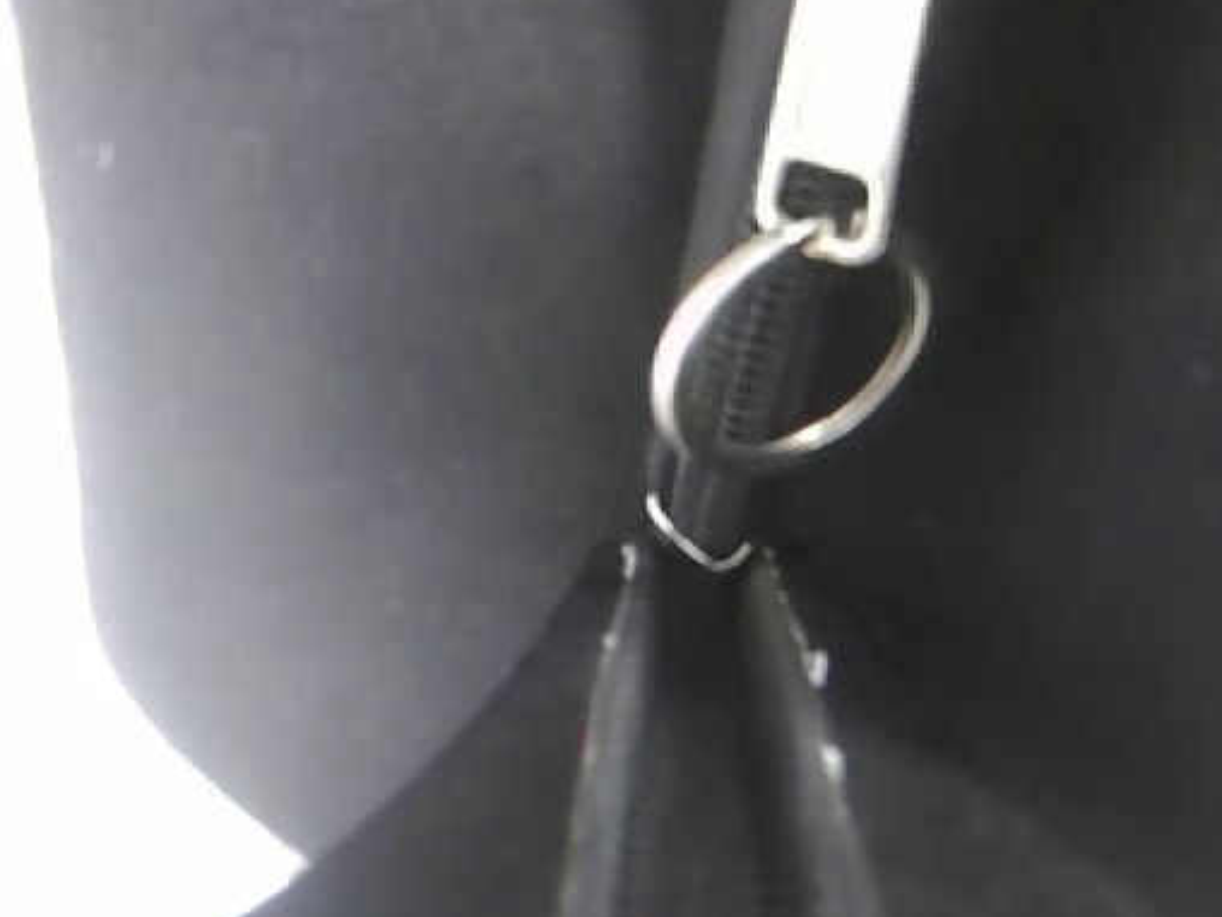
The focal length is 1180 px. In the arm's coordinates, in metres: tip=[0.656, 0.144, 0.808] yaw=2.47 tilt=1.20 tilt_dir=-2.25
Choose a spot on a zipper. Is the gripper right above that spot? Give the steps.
Zipper: at (732, 427)
Spot straight below the gripper: (701, 663)
Error right in the image ≈ 0.002 m
Error up in the image ≈ 0.008 m
Image right, in the arm's axes = (cos(yaw), sin(yaw)) = (cos(2.47), sin(2.47)) = (-0.783, 0.622)
Image up, in the arm's axes = (-sin(yaw), cos(yaw)) = (-0.622, -0.783)
Move = error right × image right + error up × image up = 0.002 × (-0.783, 0.622) + 0.008 × (-0.622, -0.783) = (-0.007, -0.005) m
Goal = tip + move = (0.656, 0.144) + (-0.007, -0.005) = (0.649, 0.139) m
Length of the move = √((-0.007)² + (-0.005)²) = 0.009 m
Lined up (within 0.02 m)? 0.009 < 0.02, so yes
